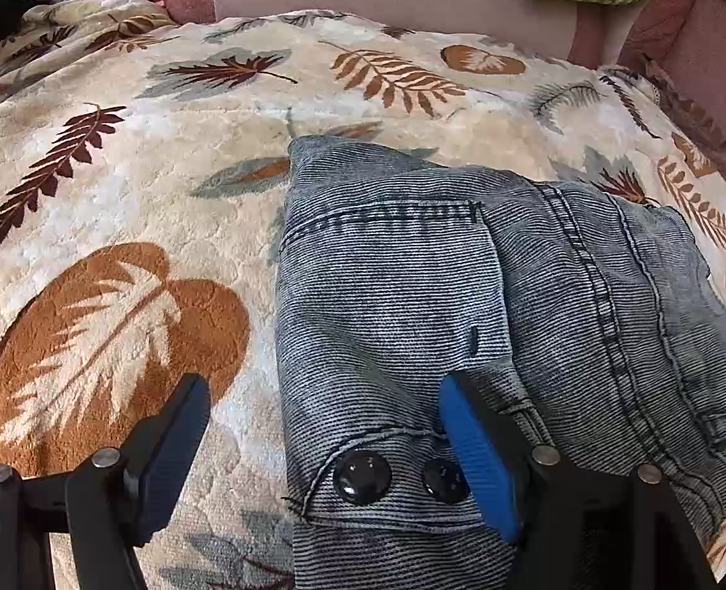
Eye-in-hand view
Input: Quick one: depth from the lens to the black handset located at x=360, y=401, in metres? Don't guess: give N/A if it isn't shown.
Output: N/A
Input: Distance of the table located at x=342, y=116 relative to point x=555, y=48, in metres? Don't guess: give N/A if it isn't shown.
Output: N/A
